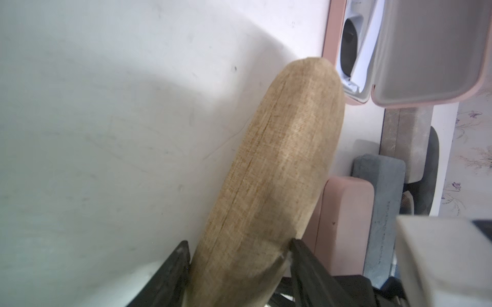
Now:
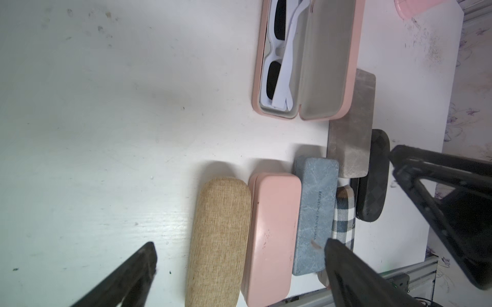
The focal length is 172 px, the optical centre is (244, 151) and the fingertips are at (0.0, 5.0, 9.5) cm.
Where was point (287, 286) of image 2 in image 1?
out of view
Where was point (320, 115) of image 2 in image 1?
[410, 99]
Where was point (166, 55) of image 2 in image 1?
out of view
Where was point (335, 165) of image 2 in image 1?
[402, 168]
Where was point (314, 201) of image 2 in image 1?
[383, 214]
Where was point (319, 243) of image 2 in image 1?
[381, 270]
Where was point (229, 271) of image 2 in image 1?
out of view
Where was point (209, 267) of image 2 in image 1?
out of view
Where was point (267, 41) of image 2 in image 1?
out of view
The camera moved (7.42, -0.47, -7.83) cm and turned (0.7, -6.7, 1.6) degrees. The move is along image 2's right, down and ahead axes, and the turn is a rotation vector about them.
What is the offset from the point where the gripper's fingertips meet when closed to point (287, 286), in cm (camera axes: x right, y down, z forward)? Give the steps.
Same point in image 1: out of view, so can't triangulate
Estimated depth ≈ 23.7 cm
Right of the camera ≈ 6.0 cm
Down from the camera ≈ 17.5 cm
From the fingertips = (right, down, depth) − fingertips = (6.0, 17.5, 23.7) − (0.0, 5.0, 9.5) = (6.0, 12.5, 14.2) cm
Would the fingertips close on that exact spot? no
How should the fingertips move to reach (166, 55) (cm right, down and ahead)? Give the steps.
Same point in image 1: out of view, so can't triangulate
Estimated depth ≈ 18.1 cm
Right of the camera ≈ -8.1 cm
Down from the camera ≈ -9.5 cm
From the fingertips = (right, down, depth) − fingertips = (-8.1, -9.5, 18.1) − (0.0, 5.0, 9.5) = (-8.1, -14.5, 8.6) cm
Would the fingertips close on that exact spot? no
